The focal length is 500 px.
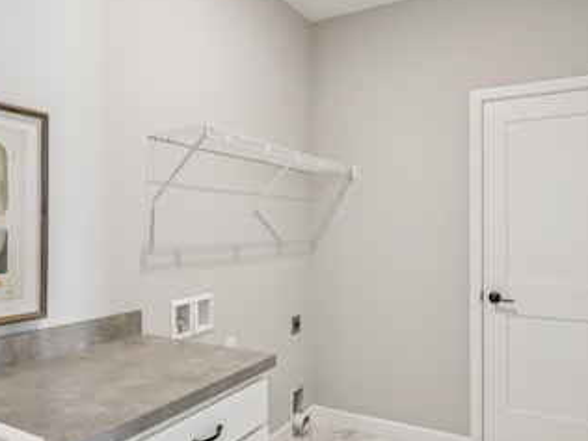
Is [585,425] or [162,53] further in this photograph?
[585,425]

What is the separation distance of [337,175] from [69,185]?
6.31 ft

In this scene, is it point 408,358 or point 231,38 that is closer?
point 231,38

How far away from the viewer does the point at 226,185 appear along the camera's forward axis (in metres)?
2.48

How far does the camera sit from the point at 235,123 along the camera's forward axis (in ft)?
8.47

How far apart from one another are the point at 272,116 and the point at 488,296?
1.60m

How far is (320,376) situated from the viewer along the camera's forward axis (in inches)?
130

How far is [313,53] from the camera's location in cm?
340

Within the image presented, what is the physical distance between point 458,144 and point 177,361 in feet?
6.90

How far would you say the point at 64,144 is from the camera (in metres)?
1.65

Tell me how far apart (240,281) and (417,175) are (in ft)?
4.15

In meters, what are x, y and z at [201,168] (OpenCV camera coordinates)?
(-0.44, -0.24, 2.30)

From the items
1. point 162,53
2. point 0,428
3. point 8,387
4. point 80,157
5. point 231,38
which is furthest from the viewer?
point 231,38

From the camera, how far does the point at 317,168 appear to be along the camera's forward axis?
2.80 metres

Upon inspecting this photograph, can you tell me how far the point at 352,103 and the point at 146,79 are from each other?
160 centimetres

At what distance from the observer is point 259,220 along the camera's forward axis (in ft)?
9.11

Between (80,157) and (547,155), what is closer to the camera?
(80,157)

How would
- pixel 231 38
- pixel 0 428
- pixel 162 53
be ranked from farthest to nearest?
pixel 231 38, pixel 162 53, pixel 0 428

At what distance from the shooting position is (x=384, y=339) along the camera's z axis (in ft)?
10.2

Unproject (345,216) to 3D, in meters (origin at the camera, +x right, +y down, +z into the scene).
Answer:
(0.32, -0.02, 3.25)

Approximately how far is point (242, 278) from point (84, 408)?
149cm

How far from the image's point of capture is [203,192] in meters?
2.32

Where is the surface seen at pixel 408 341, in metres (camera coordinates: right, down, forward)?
(0.69, 0.74, 3.03)
